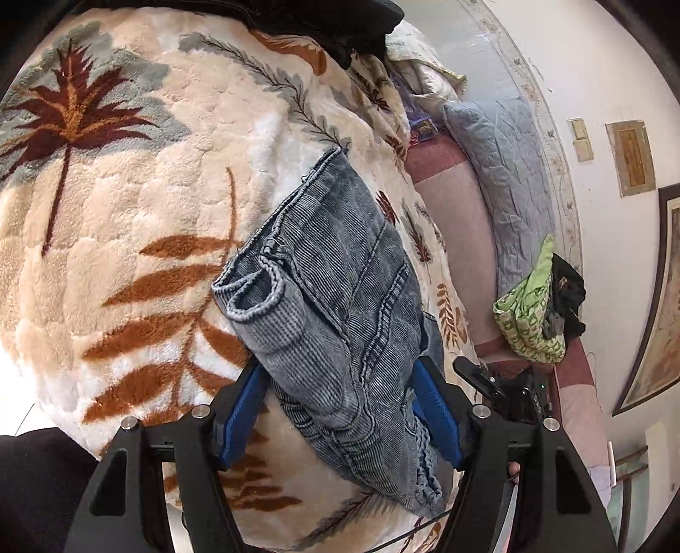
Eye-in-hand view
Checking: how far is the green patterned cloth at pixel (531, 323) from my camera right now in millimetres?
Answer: Approximately 643 millimeters
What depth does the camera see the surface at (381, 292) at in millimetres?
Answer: Approximately 184 millimeters
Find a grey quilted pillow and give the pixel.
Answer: (502, 169)
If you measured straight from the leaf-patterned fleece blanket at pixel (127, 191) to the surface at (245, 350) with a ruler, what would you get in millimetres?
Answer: Approximately 91 millimeters
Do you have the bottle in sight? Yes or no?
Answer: No
